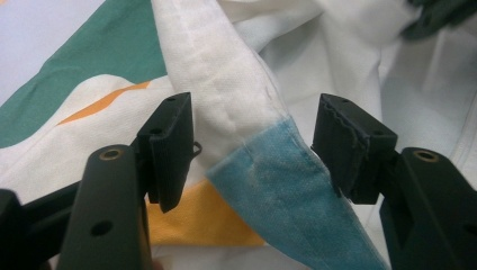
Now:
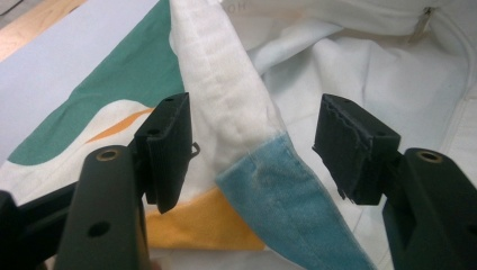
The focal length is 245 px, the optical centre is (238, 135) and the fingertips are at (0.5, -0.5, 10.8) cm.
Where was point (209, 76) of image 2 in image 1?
[192, 54]
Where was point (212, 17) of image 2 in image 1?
out of view
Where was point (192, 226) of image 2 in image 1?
[183, 221]
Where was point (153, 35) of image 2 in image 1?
[138, 0]
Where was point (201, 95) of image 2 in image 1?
[184, 76]
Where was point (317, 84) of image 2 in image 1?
[325, 60]
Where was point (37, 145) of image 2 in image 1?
[3, 126]
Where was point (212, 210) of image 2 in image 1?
[204, 204]
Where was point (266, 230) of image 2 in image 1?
[265, 231]
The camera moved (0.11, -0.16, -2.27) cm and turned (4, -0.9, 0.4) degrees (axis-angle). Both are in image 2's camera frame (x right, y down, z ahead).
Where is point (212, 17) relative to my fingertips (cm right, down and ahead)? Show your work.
Same point in image 1: out of view, so can't triangulate
Estimated depth ~ 14.6 cm
Right of the camera = (x - centre x) * depth / focal length = (212 - 238) * 14.6 / 245 = -1.5 cm
Down from the camera = (y - centre y) * depth / focal length = (17 - 135) * 14.6 / 245 = -7.0 cm
Offset = (right, down, depth) - fingertips = (-1.5, -7.0, 14.6) - (0.5, -0.5, 10.8) = (-2.0, -6.5, 3.8) cm
Between the fingers? no
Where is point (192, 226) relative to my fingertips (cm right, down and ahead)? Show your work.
Same point in image 1: (183, 221)
Lens distortion: small
With the camera's turn undone = (183, 221) rotated by (-4, 0.9, -0.4) degrees = (186, 241)
Disparity in y = 241 - 226 = 15 px
Pixels from centre = 241 - 135 = 106 px
Depth = (focal length * move down - pixels from centre * move ahead) / disparity = (245 * (-0.16) - 106 * (-2.27)) / 15 = (-39.2 - (-240.62)) / 15 = 201.42 / 15 = 13.4 cm
Right of the camera = (x - centre x) * depth / focal length = (192 - 238) * 13.4 / 245 = -2.5 cm
Down from the camera = (y - centre y) * depth / focal length = (226 - 135) * 13.4 / 245 = 5.0 cm
Offset = (right, down, depth) - fingertips = (-2.5, 5.0, 13.4) - (0.5, -0.5, 10.8) = (-3.0, 5.5, 2.6) cm
Between the fingers? no
